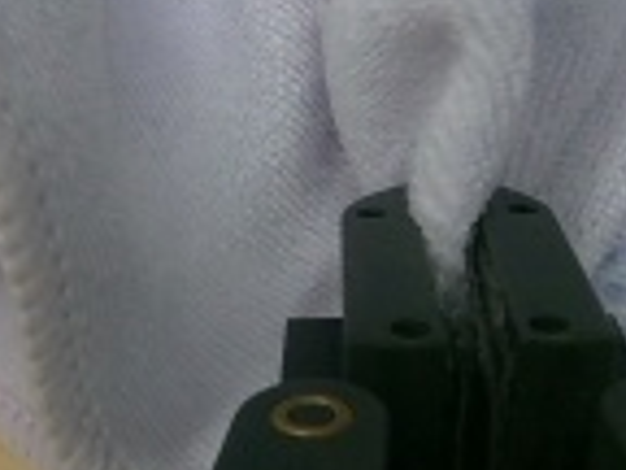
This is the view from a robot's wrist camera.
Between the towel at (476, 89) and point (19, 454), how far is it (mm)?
64 mm.
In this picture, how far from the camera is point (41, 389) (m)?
0.098 m.
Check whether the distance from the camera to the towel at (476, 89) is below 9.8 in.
Yes.
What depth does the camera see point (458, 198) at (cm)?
10.2 cm.
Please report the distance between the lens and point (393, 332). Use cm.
8.4 cm.
